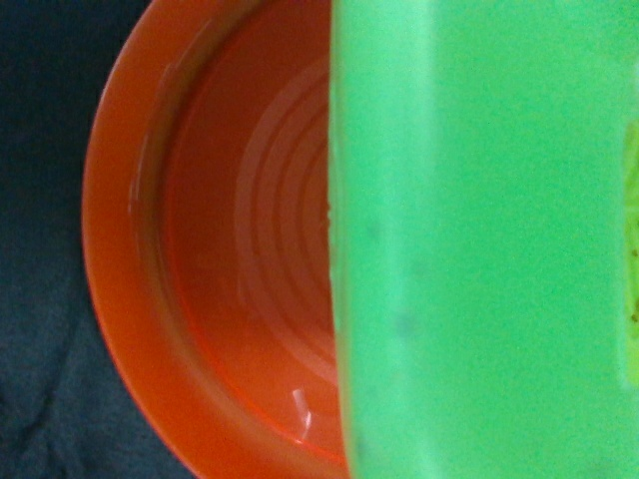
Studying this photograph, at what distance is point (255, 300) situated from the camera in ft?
0.58

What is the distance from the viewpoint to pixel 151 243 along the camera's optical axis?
0.17 meters

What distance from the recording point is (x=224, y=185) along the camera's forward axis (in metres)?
0.18

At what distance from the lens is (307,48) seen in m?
0.17

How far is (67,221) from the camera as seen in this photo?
0.593 ft

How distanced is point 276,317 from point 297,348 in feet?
0.04

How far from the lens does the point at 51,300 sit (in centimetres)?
18.1

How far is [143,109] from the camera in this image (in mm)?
167

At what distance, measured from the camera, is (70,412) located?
0.18 m

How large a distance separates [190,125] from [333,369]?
8.2 cm

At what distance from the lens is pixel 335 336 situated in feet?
0.57

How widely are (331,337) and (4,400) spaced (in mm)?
99

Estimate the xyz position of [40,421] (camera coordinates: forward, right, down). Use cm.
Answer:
(18.1, -8.3, 5.4)

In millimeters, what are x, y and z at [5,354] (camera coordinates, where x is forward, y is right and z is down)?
(181, -93, 34)

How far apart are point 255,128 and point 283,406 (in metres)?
0.08

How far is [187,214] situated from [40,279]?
0.158ft

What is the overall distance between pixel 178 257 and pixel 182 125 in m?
0.04

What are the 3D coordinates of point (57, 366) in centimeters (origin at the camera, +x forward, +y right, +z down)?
(18.1, -7.8, 3.7)
